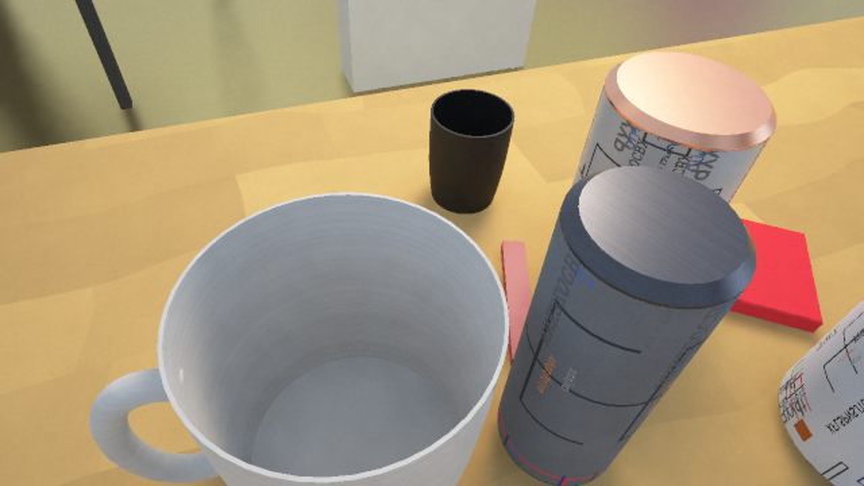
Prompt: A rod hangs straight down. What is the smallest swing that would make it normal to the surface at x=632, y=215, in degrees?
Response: 0

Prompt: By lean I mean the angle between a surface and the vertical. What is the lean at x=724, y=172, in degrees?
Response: 0

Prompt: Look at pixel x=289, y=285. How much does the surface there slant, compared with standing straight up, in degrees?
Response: 2

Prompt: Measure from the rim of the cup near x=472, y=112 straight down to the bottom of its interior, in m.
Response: 0.054

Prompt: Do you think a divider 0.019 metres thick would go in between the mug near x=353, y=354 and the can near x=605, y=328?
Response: no

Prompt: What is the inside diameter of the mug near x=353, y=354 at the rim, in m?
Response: 0.097

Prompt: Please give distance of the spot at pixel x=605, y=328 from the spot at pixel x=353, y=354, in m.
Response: 0.143

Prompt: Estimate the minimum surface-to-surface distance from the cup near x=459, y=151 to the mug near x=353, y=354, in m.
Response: 0.103

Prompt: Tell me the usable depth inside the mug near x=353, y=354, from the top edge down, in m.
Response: 0.100

